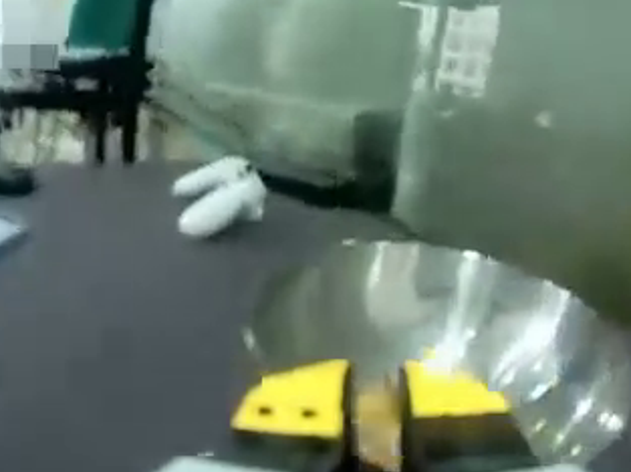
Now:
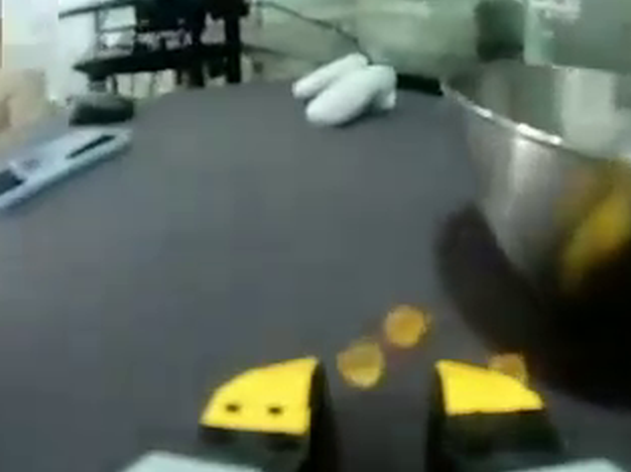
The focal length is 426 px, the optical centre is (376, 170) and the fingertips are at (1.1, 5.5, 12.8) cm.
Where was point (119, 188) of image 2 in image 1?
[24, 276]
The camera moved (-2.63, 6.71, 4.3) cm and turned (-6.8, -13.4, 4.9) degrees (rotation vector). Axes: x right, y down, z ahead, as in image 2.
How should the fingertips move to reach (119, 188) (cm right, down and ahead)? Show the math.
Same point in image 1: (24, 276)
Lens distortion: too large to triangulate
Depth by eye: about 26.5 cm
Right of the camera: about -18.4 cm
Down from the camera: about 1.3 cm
From the fingertips = (right, down, depth) - fingertips = (-18.4, 1.3, 26.5) - (1.1, 5.5, 12.8) = (-19.5, -4.2, 13.7) cm
Would closing now pinch that exact spot? no
